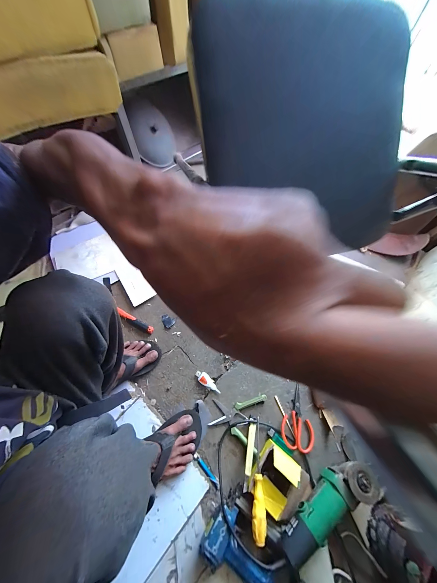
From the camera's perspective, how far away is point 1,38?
0.397m

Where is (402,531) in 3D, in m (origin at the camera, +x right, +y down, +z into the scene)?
(0.400, 0.521, 0.400)

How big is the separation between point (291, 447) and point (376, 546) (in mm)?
245

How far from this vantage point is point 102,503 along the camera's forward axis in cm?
14.7

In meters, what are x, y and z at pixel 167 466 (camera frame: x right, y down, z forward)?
(-0.126, 0.434, 0.458)

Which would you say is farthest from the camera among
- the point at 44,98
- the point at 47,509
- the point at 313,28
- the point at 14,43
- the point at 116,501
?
the point at 44,98

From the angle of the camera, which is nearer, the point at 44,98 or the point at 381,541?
the point at 381,541

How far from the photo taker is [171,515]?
44.6cm

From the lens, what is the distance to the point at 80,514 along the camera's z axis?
138 millimetres

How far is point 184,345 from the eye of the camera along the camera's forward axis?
0.629 metres

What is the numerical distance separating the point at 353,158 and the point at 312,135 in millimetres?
119

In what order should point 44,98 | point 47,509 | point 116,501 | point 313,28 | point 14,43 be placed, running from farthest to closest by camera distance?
1. point 44,98
2. point 14,43
3. point 313,28
4. point 116,501
5. point 47,509

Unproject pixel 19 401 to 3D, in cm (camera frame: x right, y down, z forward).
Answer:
(-20.4, 11.3, 18.9)

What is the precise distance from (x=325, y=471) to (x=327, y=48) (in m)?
0.895

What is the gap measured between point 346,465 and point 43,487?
0.636 metres

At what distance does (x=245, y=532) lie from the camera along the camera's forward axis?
0.432 m

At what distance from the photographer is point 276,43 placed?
0.291 metres

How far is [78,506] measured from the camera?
140 millimetres

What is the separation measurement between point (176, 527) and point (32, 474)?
0.517 m

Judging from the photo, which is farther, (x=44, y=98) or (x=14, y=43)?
(x=44, y=98)

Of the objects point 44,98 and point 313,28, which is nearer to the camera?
point 313,28

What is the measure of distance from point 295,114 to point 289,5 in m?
0.179

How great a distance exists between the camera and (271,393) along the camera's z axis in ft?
1.884
